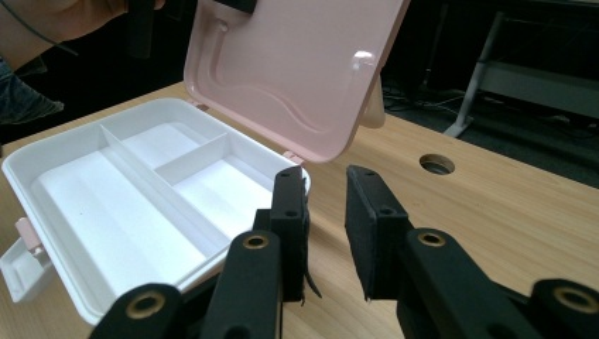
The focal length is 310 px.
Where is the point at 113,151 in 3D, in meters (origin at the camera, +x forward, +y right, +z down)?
(0.293, -0.178, -0.017)

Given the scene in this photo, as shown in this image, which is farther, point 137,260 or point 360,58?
point 360,58

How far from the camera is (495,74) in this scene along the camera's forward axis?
4.897 ft

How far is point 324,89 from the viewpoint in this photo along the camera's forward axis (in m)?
0.273

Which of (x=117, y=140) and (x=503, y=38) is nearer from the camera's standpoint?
(x=117, y=140)

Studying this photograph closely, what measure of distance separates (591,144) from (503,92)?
0.568 m

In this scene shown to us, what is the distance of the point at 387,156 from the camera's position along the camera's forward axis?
1.519 ft

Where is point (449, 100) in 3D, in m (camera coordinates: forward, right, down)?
(1.963, 0.969, -0.438)

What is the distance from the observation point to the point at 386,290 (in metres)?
0.078

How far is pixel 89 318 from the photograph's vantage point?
0.142m

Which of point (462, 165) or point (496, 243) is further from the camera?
point (462, 165)

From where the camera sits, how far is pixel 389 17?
232mm

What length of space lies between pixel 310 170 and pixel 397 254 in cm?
36.4

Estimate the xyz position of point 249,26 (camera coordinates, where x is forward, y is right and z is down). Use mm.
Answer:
(310, -50, -145)

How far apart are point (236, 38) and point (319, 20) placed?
0.100m

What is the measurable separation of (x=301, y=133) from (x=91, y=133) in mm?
199

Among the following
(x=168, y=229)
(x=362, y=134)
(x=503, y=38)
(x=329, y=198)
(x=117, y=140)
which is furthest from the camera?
(x=503, y=38)

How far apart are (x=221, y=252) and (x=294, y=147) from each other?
0.145 metres

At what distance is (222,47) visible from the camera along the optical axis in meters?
0.334

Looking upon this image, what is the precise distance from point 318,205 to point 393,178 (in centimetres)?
11.7

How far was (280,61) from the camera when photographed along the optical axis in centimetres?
29.4

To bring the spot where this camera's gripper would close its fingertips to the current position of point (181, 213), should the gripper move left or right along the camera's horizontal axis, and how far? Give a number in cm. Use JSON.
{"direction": "left", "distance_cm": 9.5}

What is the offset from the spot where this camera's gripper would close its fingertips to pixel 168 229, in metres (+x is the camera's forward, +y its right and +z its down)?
(0.109, -0.103, 0.037)

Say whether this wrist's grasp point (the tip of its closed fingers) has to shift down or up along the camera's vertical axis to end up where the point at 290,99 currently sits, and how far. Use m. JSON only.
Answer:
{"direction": "up", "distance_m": 0.073}

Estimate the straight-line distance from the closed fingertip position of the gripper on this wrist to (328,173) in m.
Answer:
0.321

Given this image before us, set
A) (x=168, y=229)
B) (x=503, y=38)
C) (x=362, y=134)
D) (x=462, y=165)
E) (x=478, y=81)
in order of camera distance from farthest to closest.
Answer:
(x=503, y=38) > (x=478, y=81) > (x=362, y=134) > (x=462, y=165) > (x=168, y=229)

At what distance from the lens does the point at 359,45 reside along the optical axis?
249 mm
